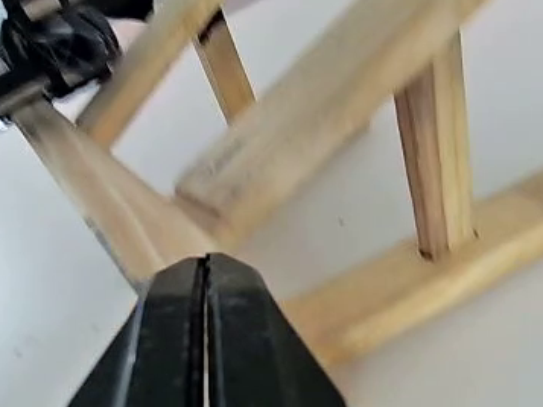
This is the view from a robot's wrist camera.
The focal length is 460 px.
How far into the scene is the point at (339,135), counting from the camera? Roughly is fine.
about 6 inches
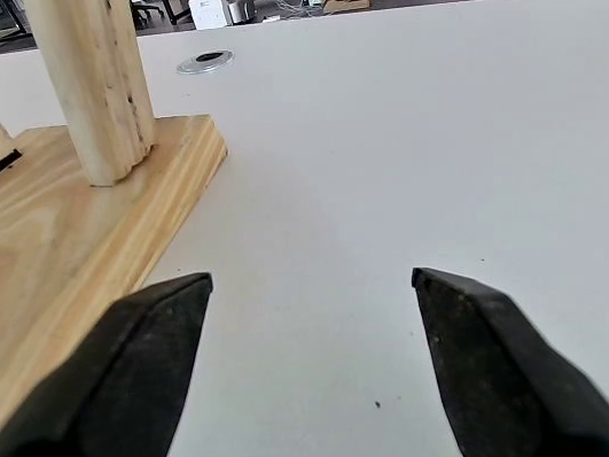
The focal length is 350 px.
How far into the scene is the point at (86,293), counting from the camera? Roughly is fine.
about 5 inches
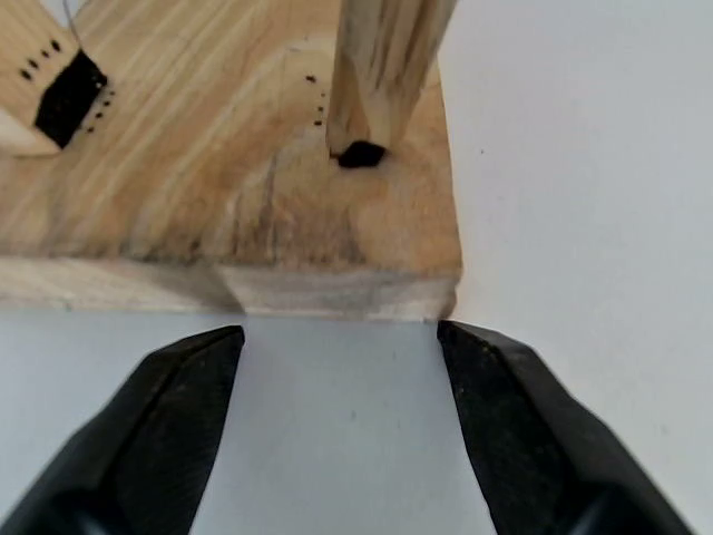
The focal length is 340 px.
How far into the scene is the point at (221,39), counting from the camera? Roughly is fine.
about 5 inches
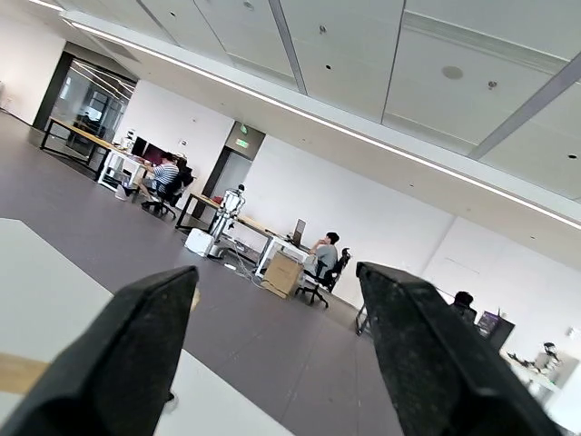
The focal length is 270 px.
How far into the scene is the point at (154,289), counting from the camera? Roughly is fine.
about 3 inches
